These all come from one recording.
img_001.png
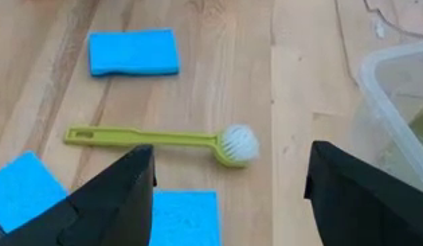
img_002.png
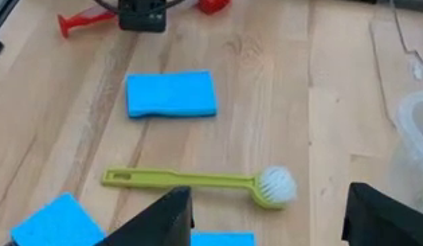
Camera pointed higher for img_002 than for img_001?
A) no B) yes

B) yes

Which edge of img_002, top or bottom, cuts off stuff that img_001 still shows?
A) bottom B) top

A) bottom

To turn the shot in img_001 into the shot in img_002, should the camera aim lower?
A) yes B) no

B) no

